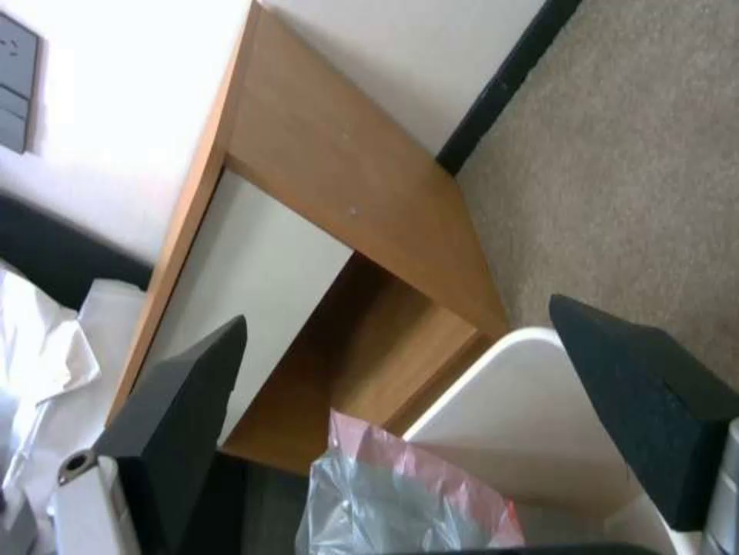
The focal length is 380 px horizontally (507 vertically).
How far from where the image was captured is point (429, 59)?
0.649 m

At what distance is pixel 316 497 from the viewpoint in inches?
11.23

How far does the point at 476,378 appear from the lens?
0.250 m

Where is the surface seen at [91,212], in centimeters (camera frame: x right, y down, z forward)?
(-53.8, -9.3, 71.2)

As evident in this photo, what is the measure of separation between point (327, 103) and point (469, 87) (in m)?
0.298

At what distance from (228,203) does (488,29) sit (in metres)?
0.509

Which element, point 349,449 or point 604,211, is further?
point 604,211

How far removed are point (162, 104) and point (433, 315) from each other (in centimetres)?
52.4

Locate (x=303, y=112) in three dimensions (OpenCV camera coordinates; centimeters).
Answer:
(-8.4, -15.4, 46.9)

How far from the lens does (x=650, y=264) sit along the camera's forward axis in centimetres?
44.5

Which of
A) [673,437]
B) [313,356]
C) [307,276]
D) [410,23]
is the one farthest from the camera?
[313,356]

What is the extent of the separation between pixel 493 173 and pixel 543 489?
0.456 metres

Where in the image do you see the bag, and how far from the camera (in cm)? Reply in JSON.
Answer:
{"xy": [400, 494], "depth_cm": 26.2}

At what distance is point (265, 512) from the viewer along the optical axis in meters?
0.660

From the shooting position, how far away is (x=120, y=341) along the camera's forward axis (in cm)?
65.9

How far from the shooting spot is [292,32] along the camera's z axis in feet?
1.898

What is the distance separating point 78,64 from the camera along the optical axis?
577 mm

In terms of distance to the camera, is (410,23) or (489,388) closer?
(489,388)
